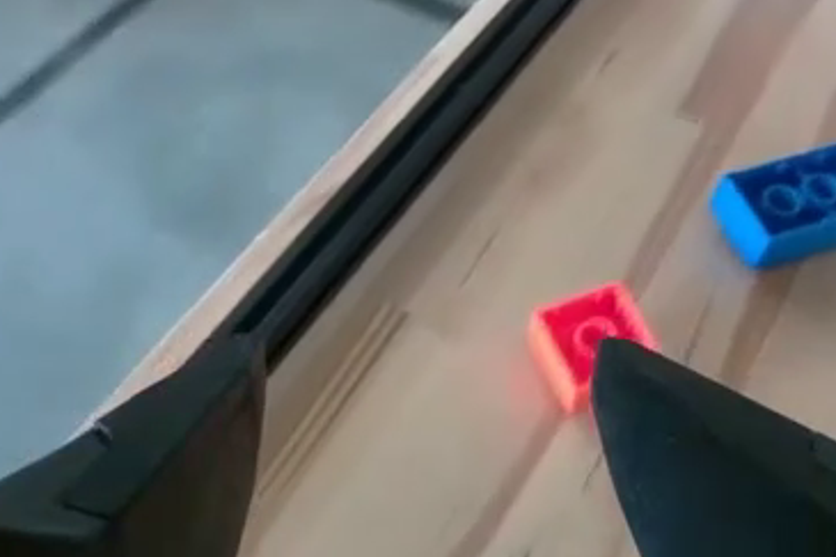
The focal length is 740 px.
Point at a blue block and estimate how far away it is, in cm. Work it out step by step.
Position in the image: (814, 202)
Edge pixels: (808, 153), (835, 247)
Size in the image = sqrt((835 - 808)^2 + (247 - 153)^2) = 98 px
True size ≈ 3.6 cm
Distance = focal length * true size / size in the image = 740 * 3.6 / 98 = 27.2 cm
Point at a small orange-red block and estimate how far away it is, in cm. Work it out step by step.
Position in the image: (594, 317)
Edge pixels: (539, 368), (640, 314)
Size in the image = sqrt((640 - 539)^2 + (368 - 314)^2) = 115 px
True size ≈ 3.8 cm
Distance = focal length * true size / size in the image = 740 * 3.8 / 115 = 24.5 cm
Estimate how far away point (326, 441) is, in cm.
25.5
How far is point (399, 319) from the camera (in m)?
0.28
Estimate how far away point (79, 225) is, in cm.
140.8
